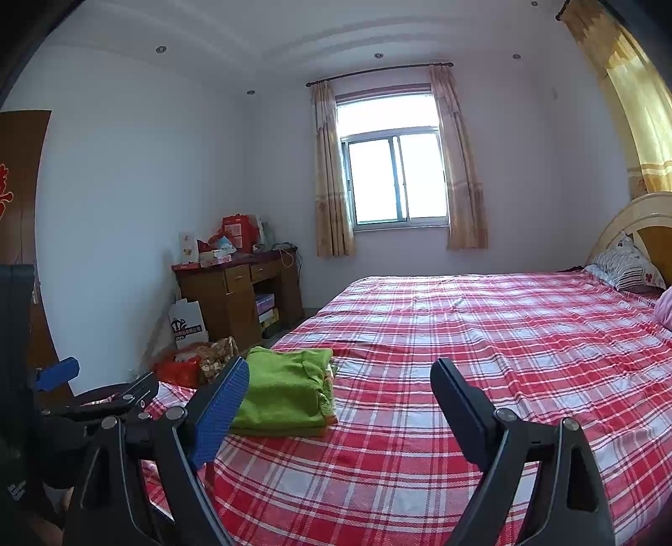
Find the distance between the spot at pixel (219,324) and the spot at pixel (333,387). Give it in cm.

157.9 centimetres.

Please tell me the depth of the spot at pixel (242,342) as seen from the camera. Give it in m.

1.851 metres.

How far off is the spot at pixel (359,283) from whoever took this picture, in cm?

152.6 centimetres.

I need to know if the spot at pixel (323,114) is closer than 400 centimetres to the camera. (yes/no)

Yes.

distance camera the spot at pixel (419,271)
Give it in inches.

93.3 inches.

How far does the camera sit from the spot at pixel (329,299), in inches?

106.0 inches.

